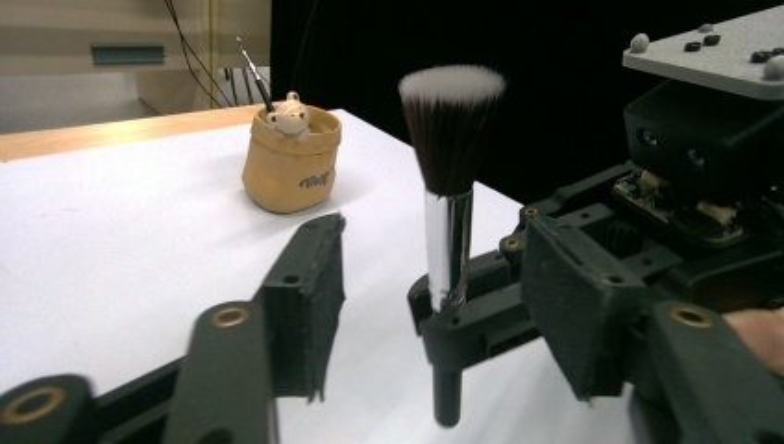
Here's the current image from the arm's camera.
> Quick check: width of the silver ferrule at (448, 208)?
The silver ferrule at (448, 208): about 0.5 inches.
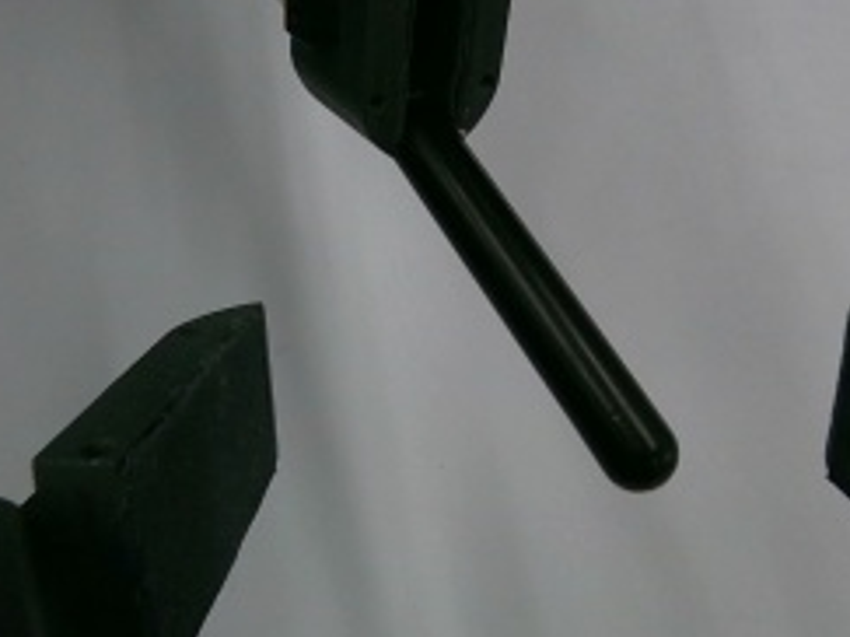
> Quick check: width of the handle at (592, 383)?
The handle at (592, 383): about 0.4 inches.
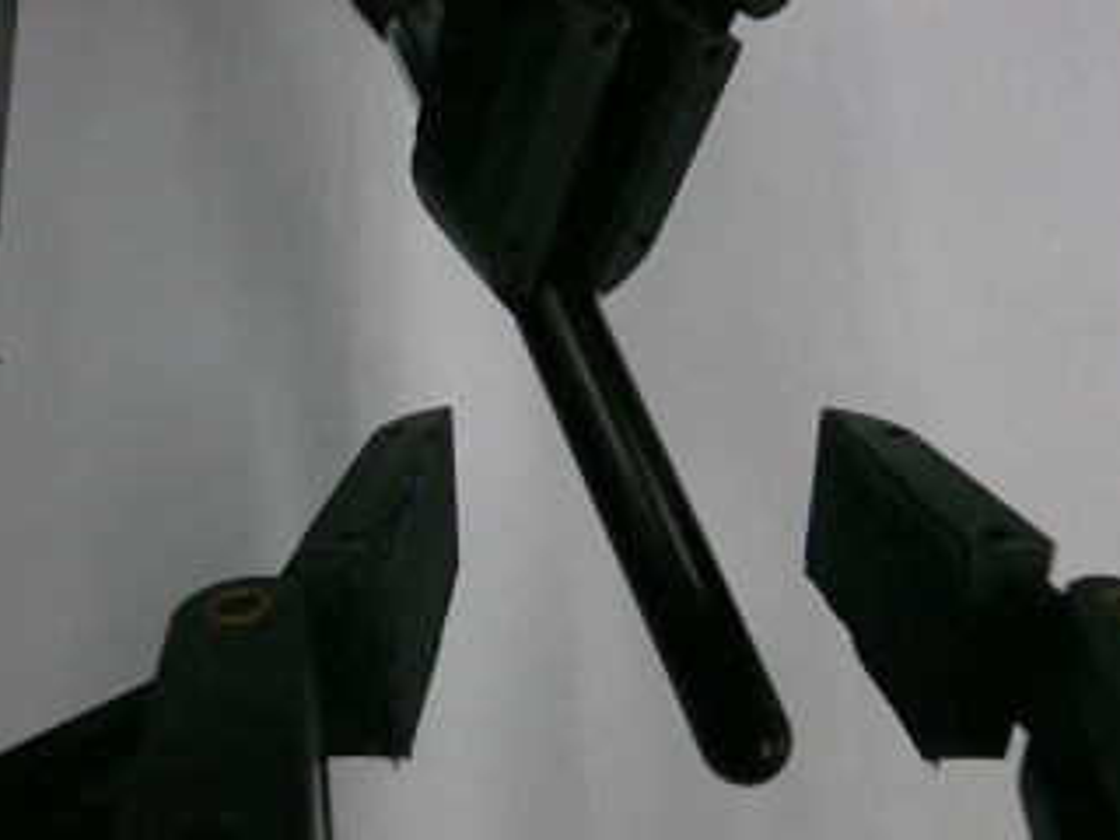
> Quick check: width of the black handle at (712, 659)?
The black handle at (712, 659): about 0.4 inches.
